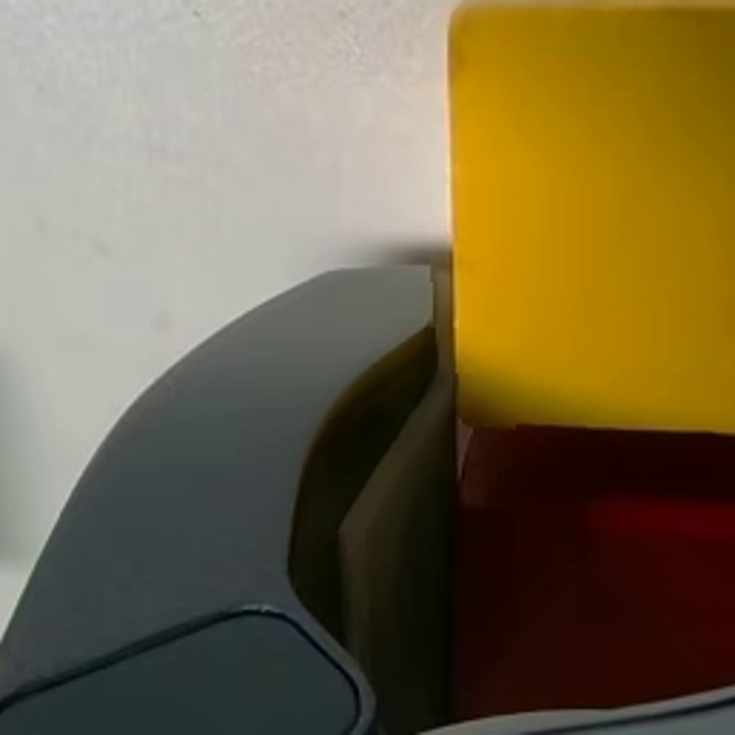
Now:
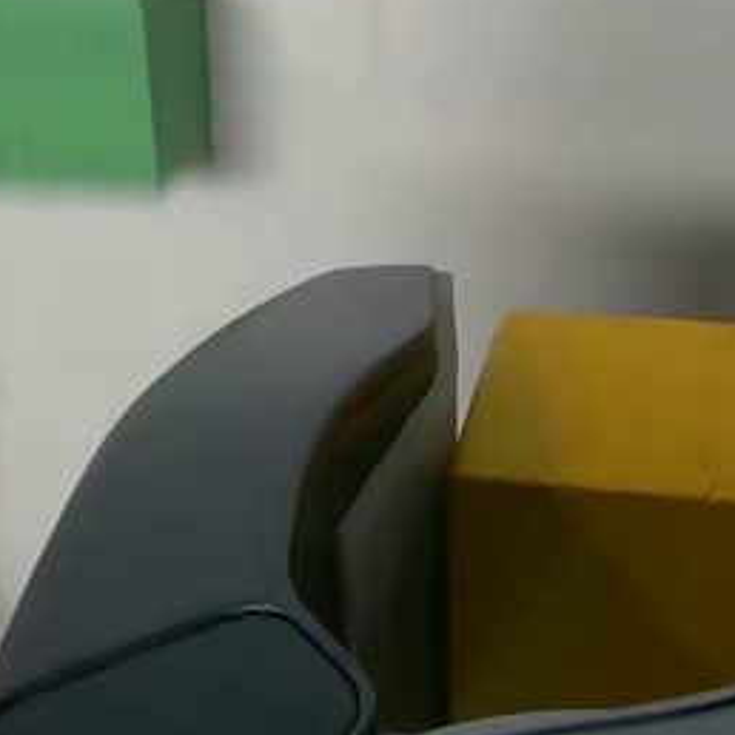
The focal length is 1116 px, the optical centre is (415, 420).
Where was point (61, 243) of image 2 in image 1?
out of view
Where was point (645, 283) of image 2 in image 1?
out of view
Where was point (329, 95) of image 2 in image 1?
hidden
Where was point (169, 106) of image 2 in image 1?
out of view
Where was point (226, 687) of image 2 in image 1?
on the gripper
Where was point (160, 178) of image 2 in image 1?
out of view
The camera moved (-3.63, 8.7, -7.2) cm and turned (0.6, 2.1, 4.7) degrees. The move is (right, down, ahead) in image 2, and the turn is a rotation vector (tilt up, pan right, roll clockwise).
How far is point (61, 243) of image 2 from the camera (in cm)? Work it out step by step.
In image 1: out of view, so can't triangulate
Estimated depth ≈ 27.0 cm
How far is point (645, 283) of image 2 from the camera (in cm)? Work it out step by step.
In image 1: out of view, so can't triangulate
Estimated depth ≈ 26.0 cm
